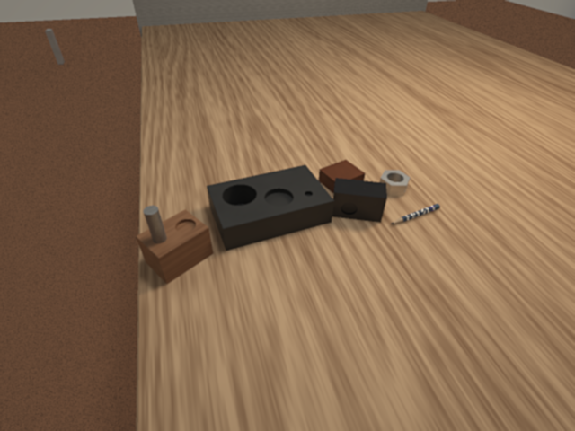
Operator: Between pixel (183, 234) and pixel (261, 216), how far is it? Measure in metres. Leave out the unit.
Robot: 0.093
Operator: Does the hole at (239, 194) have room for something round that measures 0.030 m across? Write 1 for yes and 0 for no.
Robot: 1
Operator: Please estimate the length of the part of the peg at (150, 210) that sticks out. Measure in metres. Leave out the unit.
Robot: 0.042
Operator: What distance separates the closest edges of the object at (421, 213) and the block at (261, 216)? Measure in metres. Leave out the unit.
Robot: 0.078
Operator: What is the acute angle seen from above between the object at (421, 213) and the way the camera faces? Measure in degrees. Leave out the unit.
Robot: 62
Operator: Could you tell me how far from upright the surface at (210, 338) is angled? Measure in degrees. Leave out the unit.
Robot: 90
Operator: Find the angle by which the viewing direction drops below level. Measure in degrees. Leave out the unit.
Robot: 41
